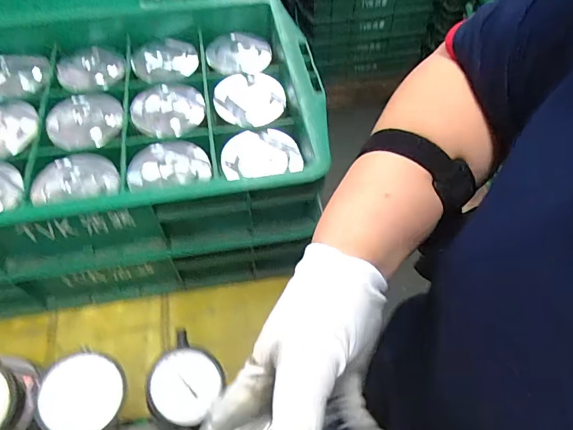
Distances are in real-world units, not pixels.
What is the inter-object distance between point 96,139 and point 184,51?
18.1 cm

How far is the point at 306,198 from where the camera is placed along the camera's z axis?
420 mm

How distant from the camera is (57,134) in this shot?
47.3cm

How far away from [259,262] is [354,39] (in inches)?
56.29

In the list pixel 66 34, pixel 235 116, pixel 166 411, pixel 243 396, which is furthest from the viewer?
pixel 66 34

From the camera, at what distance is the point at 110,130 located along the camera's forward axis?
0.49 m

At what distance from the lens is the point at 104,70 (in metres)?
0.56

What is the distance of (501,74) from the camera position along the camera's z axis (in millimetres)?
258

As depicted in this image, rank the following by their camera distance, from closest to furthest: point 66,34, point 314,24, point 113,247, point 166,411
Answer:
point 166,411 → point 113,247 → point 66,34 → point 314,24

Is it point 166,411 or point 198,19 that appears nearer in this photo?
point 166,411

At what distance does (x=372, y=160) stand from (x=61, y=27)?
0.52m

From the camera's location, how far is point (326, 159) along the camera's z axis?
15.30 inches

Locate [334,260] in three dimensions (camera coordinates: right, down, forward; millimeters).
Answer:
(27, 25, 232)

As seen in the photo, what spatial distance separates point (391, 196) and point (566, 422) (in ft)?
0.47

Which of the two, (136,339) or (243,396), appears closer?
(243,396)

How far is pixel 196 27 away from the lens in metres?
0.58

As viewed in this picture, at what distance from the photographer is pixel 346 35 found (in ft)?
5.46

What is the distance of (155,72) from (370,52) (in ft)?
4.63

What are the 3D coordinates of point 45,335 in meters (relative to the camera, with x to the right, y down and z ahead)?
(-0.290, 0.145, 0.503)

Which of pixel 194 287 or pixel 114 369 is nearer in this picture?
pixel 114 369

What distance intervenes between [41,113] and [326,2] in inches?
55.42

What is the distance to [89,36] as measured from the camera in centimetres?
57.2

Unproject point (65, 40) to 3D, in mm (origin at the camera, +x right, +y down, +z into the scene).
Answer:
(-303, -240, 573)
